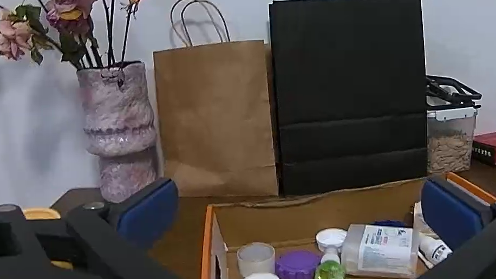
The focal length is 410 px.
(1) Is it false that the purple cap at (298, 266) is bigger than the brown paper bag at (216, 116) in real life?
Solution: yes
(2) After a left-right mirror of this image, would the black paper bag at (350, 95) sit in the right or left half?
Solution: left
